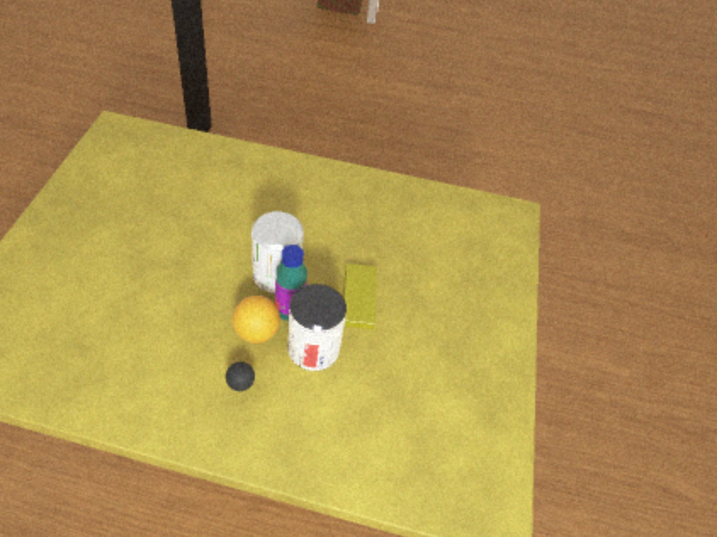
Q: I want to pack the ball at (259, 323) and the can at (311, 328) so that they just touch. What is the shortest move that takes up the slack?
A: 1.6 centimetres.
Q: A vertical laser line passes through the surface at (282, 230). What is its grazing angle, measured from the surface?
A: 90 degrees.
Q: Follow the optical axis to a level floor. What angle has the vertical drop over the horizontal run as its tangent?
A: 50 degrees.
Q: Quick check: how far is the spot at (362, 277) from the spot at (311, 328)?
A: 19.9 centimetres.
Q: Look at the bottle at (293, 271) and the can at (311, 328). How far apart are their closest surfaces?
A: 1.9 centimetres.
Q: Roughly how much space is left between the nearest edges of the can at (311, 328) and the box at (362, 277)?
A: 2.1 centimetres.
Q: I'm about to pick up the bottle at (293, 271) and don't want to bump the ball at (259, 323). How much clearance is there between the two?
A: 0.9 centimetres.
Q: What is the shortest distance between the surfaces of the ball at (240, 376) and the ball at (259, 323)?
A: 3.3 centimetres.
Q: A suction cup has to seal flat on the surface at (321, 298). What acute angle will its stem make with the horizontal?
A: 90 degrees.
